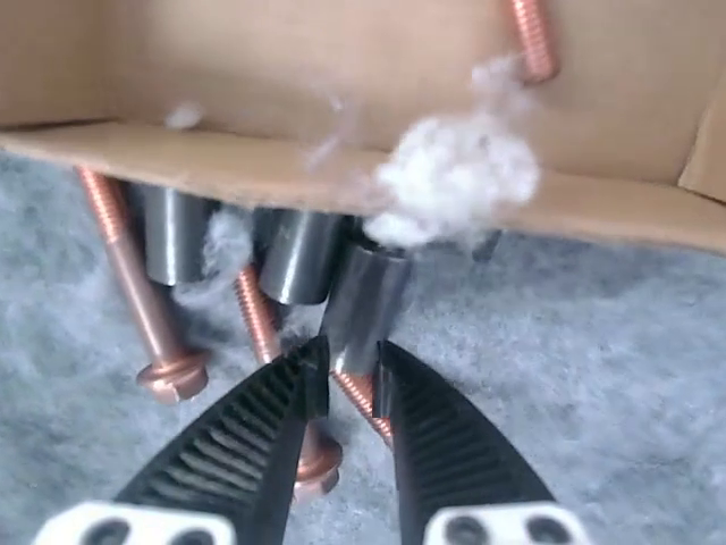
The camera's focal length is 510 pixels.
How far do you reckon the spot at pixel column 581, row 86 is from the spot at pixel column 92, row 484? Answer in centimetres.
18.8cm
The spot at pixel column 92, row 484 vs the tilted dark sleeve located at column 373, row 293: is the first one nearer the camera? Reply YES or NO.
NO
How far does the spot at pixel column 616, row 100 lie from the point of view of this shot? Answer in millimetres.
122mm
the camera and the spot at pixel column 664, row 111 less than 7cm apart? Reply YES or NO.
NO
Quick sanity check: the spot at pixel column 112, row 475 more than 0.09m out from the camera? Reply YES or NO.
YES
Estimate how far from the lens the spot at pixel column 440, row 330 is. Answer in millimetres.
143mm
